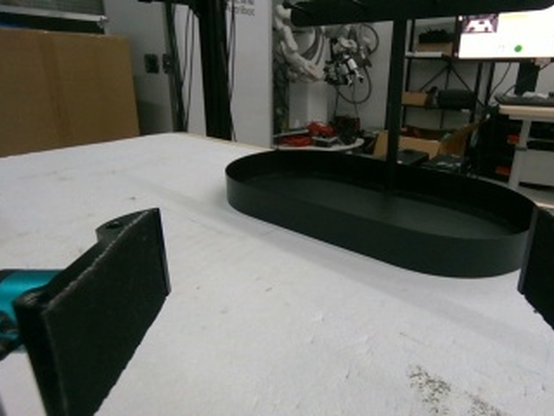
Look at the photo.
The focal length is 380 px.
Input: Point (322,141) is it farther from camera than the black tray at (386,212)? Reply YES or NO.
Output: YES.
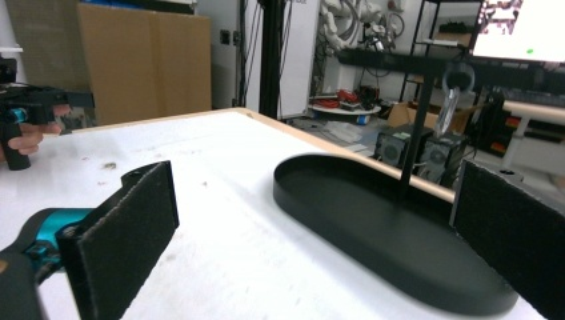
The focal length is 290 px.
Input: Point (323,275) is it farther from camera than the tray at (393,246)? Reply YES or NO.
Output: NO.
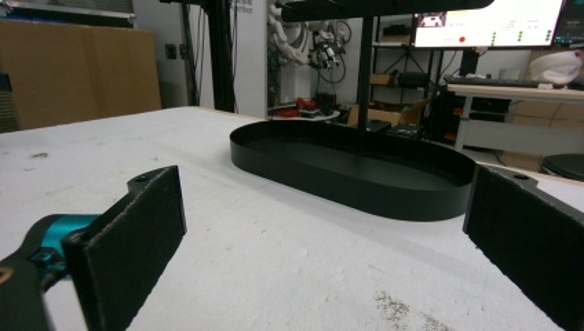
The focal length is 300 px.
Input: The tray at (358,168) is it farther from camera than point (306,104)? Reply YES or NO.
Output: NO.
